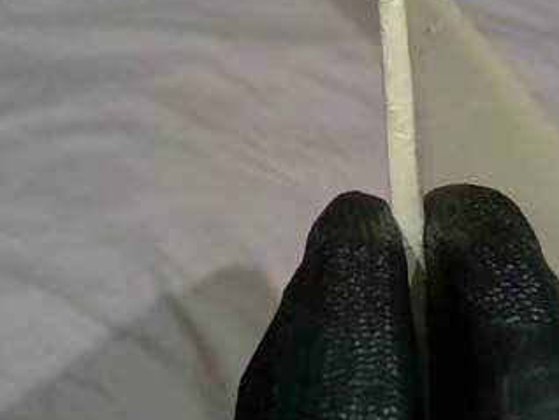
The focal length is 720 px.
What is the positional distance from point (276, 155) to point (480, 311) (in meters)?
0.497

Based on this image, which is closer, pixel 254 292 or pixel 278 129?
pixel 254 292

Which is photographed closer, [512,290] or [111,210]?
[512,290]

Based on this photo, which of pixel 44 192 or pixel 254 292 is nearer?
pixel 254 292

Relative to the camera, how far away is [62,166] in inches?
23.03

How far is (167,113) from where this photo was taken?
625 mm

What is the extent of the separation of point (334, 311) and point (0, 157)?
1.931 ft

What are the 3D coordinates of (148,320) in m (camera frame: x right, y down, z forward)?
(-0.078, 0.066, 0.444)

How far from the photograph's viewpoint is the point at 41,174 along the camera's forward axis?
0.578m

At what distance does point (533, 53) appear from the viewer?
640mm

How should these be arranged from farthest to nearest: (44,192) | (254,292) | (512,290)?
(44,192) → (254,292) → (512,290)

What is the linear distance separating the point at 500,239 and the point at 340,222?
19mm

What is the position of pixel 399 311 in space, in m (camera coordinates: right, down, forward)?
(0.012, 0.010, 0.069)

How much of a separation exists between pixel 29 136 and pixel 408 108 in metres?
0.579

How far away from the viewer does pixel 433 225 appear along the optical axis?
8.2 centimetres

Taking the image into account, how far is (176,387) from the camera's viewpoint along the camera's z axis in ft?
1.330

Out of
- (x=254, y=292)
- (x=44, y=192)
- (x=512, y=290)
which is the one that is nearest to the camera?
(x=512, y=290)

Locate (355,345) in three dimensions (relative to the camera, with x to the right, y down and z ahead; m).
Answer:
(0.007, 0.012, 0.065)

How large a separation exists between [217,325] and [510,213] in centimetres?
36.8

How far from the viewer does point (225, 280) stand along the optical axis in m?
0.463

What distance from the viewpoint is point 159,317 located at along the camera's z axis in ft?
1.463

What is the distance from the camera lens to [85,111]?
2.121 ft
